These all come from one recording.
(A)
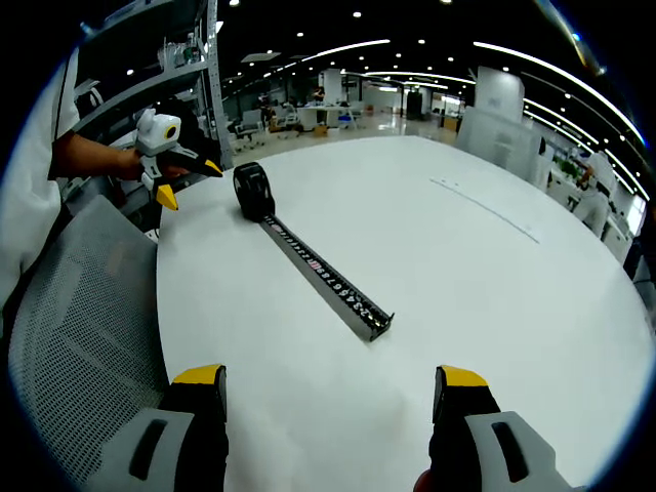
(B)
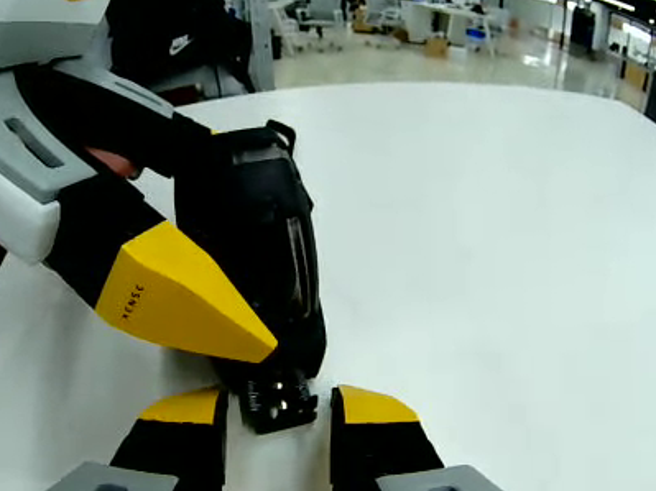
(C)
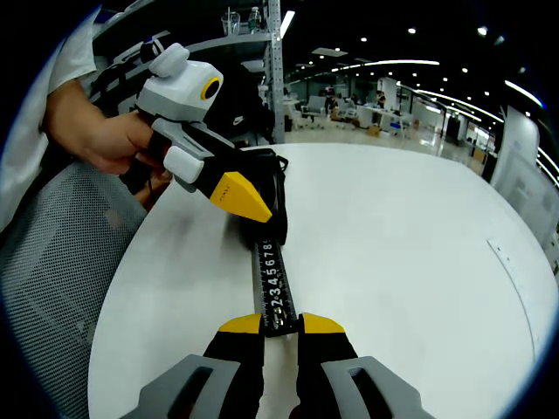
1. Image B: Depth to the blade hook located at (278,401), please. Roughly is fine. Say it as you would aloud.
twelve centimetres
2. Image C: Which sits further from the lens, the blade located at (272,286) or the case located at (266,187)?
the case
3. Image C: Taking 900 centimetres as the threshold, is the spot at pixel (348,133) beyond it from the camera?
nope
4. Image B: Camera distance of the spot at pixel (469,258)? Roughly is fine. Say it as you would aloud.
twenty-one centimetres
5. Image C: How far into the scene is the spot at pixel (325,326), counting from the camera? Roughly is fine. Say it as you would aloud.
eight centimetres
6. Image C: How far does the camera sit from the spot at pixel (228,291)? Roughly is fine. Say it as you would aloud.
sixteen centimetres
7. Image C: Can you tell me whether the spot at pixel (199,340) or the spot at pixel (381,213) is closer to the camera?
the spot at pixel (199,340)
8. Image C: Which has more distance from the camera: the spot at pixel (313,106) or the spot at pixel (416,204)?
the spot at pixel (313,106)
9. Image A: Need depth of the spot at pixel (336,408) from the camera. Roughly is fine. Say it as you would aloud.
thirteen centimetres
